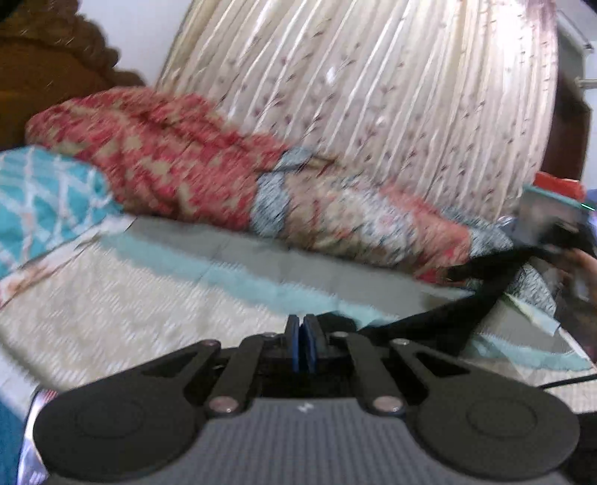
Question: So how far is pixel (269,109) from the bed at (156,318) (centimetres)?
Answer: around 104.0 centimetres

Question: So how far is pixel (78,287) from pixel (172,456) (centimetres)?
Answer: around 37.3 centimetres

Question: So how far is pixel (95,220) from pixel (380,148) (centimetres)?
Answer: around 113.6 centimetres

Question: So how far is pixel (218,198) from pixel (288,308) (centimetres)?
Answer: around 30.1 centimetres

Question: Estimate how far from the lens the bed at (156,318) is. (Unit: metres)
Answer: around 0.300 metres

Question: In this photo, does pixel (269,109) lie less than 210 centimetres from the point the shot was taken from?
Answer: yes

